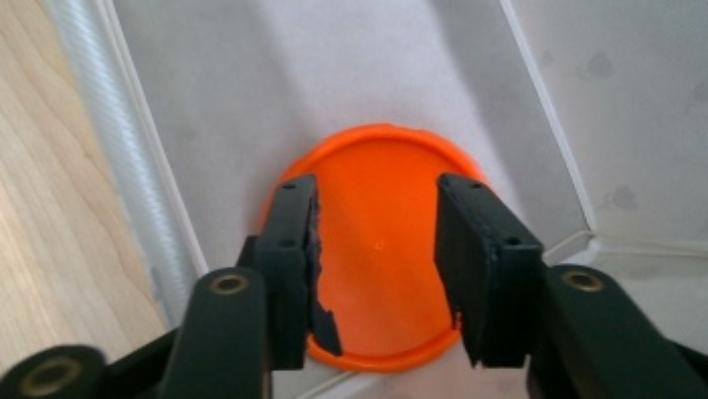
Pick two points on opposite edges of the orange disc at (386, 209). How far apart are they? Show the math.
Physical span: about 15.0 cm
Endpoints: (372, 124), (412, 368)
Span in pixels = sqrt((412 - 372)^2 + (368 - 124)^2) = 247 px
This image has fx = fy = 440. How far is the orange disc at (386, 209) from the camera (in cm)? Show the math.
Depth = focal length * physical span / span in pixels = 440 * 15.0 / 247 = 26.7 cm
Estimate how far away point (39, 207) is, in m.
0.24
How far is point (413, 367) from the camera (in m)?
0.27
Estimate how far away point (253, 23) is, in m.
0.28
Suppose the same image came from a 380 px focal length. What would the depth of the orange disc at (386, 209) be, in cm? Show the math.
Depth = focal length * physical span / span in pixels = 380 * 15.0 / 247 = 23.1 cm
